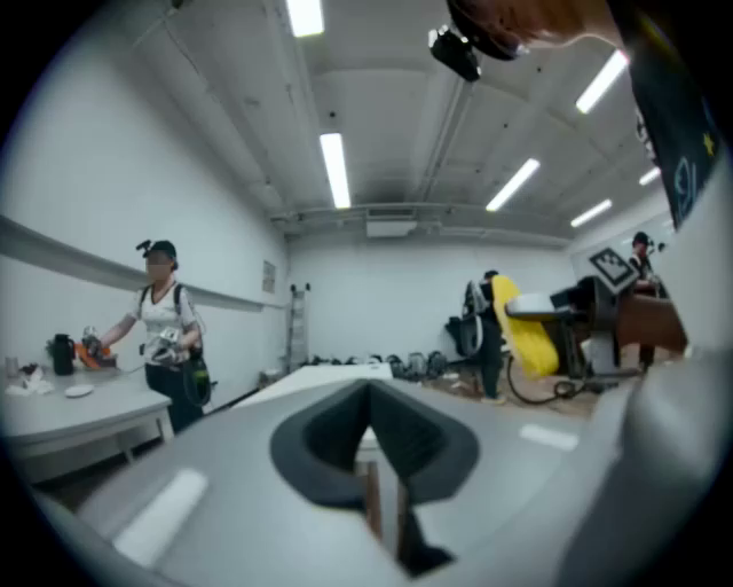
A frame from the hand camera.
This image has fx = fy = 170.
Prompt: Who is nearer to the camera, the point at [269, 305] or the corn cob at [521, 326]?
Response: corn cob at [521, 326]

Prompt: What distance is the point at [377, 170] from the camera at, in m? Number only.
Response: 2.438

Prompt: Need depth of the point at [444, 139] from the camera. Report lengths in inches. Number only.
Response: 71.0

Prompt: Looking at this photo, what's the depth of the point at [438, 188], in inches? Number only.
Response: 115.1

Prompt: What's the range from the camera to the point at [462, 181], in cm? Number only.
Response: 269.5

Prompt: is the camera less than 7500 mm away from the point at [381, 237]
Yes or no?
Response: yes

